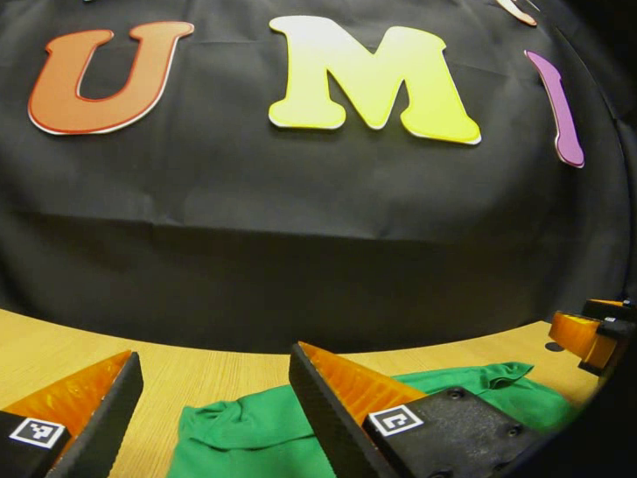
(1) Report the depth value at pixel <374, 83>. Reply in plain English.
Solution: Roughly 397 millimetres from the viewpoint.
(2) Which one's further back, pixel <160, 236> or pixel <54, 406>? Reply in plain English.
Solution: Pixel <160, 236>, by depth.
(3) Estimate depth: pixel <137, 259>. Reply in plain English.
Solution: Roughly 321 millimetres from the viewpoint.
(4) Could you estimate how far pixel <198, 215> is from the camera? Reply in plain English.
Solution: I'd estimate 335 millimetres.
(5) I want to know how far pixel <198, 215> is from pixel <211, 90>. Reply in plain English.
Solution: My estimate is 213 millimetres.
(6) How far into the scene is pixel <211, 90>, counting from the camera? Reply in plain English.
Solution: Around 332 millimetres.
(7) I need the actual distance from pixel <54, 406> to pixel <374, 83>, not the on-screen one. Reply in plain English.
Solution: roughly 535 millimetres
